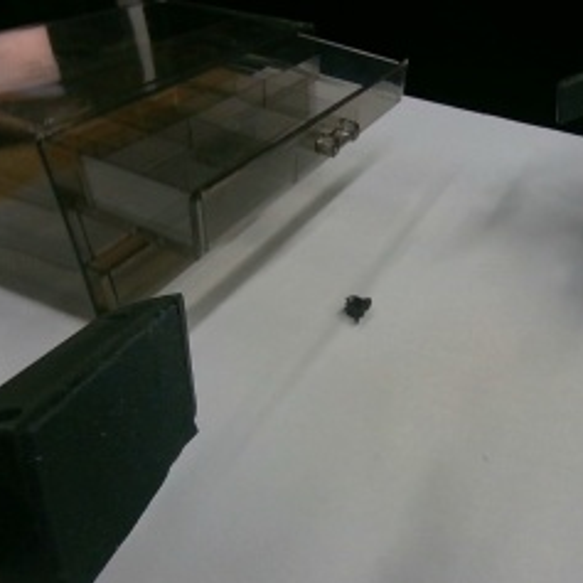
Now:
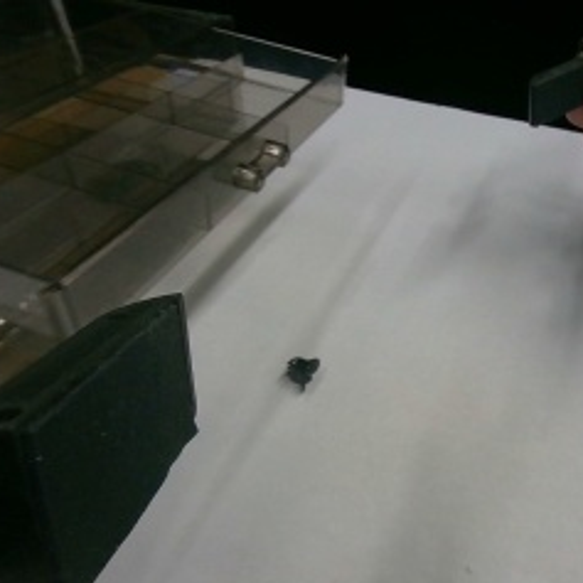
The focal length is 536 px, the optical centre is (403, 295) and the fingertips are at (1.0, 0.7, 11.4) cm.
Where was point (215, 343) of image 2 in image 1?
[285, 283]
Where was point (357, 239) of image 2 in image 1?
[406, 215]
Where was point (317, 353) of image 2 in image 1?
[370, 295]
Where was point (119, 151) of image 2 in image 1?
[224, 122]
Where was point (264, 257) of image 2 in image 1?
[327, 223]
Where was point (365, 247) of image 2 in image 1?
[412, 221]
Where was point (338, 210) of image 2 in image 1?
[390, 192]
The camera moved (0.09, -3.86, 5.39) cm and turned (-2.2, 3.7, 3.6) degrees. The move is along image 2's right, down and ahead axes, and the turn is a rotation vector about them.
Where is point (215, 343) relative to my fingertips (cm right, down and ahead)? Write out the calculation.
In image 1: (285, 283)
Lens distortion: small
With the camera's turn undone = (285, 283) rotated by (2.2, -3.7, -3.6) degrees = (247, 271)
Parallax in y = 271 − 343 = -72 px
Pixels from centre = 271 − 295 = -24 px
Depth = (focal length × move down − pixels from centre × move ahead) / parallax = (536 × (-3.86) − (-24) × 5.39) / (-72) = (-2068.96 − (-129.36)) / (-72) = -1939.6 / (-72) = 26.9 cm
Right of the camera = (x − centre x) × depth / focal length = (215 − 403) × 26.9 / 536 = -9.4 cm
Down from the camera = (y − centre y) × depth / focal length = (343 − 295) × 26.9 / 536 = 2.4 cm
Offset = (right, down, depth) − fingertips = (-9.4, 2.4, 26.9) − (1.0, 0.7, 11.4) = (-10.4, 1.7, 15.5) cm
Between the fingers? no
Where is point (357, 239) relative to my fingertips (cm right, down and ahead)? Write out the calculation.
In image 1: (406, 215)
Lens distortion: small
With the camera's turn undone = (406, 215) rotated by (2.2, -3.7, -3.6) degrees = (366, 195)
Parallax in y = 195 − 239 = -44 px
Pixels from centre = 195 − 295 = -100 px
Depth = (focal length × move down − pixels from centre × move ahead) / parallax = (536 × (-3.86) − (-100) × 5.39) / (-44) = (-2068.96 − (-539)) / (-44) = -1529.96 / (-44) = 34.8 cm
Right of the camera = (x − centre x) × depth / focal length = (357 − 403) × 34.8 / 536 = -3.0 cm
Down from the camera = (y − centre y) × depth / focal length = (239 − 295) × 34.8 / 536 = -3.6 cm
Offset = (right, down, depth) − fingertips = (-3.0, -3.6, 34.8) − (1.0, 0.7, 11.4) = (-4.0, -4.3, 23.4) cm
Between the fingers? no
